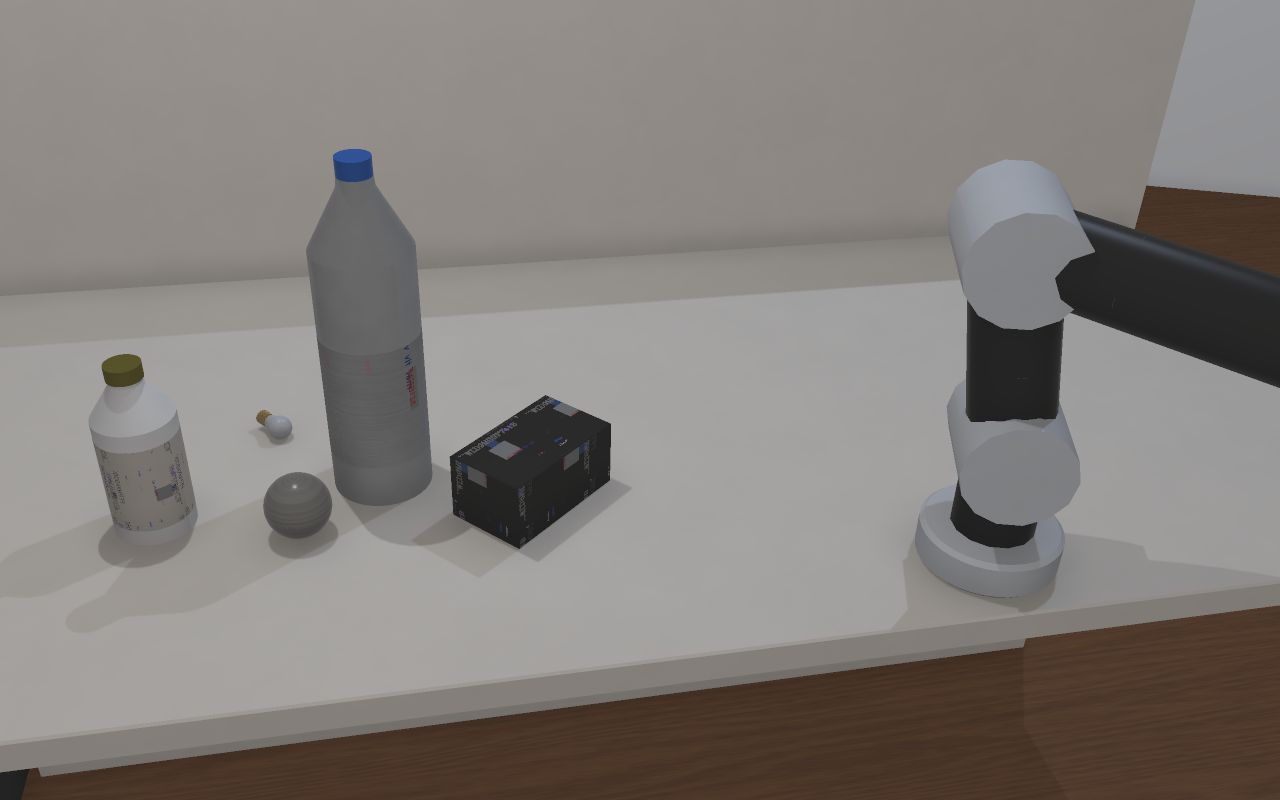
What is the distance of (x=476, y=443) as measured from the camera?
1.077 meters

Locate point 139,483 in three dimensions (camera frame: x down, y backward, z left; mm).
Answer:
(68, -1013, 409)

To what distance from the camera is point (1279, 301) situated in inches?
32.02

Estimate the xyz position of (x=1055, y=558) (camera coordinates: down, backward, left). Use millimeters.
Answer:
(130, -1020, -342)

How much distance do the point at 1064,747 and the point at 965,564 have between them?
3.464ft

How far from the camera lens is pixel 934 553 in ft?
3.394

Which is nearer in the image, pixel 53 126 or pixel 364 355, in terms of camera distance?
pixel 364 355

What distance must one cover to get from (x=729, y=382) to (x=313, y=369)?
0.435 meters

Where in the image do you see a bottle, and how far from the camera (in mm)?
(141, 456), 1001 mm

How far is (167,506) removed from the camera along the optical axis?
1036mm

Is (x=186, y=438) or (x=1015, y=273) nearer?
(x=1015, y=273)

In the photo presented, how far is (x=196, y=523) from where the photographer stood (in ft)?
3.523

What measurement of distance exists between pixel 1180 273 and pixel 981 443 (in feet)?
0.643

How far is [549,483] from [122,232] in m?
0.663

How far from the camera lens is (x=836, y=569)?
3.438 ft

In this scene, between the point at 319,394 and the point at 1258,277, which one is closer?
the point at 1258,277

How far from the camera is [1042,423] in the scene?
3.126 feet

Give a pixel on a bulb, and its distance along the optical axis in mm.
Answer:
(275, 424), 1171 mm

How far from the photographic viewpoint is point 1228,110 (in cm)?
369.7
